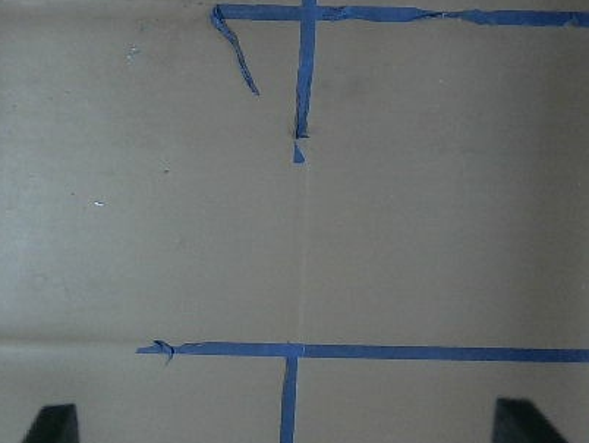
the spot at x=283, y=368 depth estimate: 51.1 centimetres
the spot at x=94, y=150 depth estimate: 45.8 centimetres
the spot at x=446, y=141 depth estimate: 48.1 centimetres
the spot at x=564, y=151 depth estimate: 49.1 centimetres
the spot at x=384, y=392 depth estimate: 52.2 centimetres
